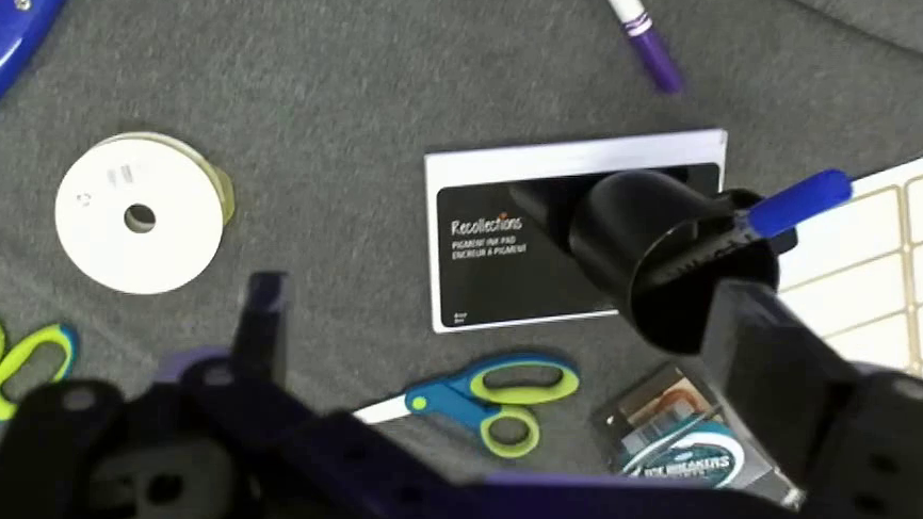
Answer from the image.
> The spool at (146, 196) width (centimeters)? Tell me briefly.
For the spool at (146, 196), the width is 10.0 cm.
> Say the depth of the spool at (146, 196). Give it in centimeters. Tell me briefly.
The distance between the lens and the spool at (146, 196) is 47.5 cm.
